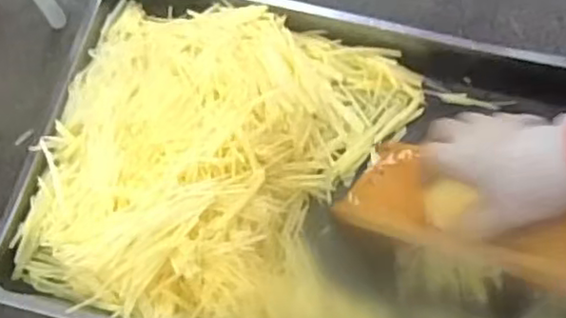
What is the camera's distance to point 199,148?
61.8 centimetres

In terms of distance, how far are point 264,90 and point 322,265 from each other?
0.590 feet

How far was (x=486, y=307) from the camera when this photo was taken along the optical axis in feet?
2.015

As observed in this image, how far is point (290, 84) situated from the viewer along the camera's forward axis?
0.653 m

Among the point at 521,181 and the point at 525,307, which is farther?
the point at 525,307

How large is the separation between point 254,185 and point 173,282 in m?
0.116

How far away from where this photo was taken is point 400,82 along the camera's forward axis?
0.694m

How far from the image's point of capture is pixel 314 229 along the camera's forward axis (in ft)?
2.109

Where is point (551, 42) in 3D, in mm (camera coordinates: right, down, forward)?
(291, -126, 728)

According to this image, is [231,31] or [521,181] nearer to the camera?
[521,181]

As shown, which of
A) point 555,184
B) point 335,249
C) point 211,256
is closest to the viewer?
point 555,184

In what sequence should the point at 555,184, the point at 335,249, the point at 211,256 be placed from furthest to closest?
1. the point at 335,249
2. the point at 211,256
3. the point at 555,184

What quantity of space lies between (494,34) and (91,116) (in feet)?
1.452

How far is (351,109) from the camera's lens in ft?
2.283

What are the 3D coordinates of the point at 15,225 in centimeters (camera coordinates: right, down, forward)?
(-25.4, 6.3, 60.8)

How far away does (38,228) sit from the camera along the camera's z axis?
59.9cm

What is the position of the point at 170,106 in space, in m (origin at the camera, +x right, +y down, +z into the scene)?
(-0.109, -0.051, 0.633)

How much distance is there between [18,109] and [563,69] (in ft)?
1.873

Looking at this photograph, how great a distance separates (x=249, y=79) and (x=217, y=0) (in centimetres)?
11.2

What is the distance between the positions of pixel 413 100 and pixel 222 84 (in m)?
0.203

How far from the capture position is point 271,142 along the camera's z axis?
634 mm

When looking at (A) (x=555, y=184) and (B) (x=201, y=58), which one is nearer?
(A) (x=555, y=184)

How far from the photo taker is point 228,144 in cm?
61.1
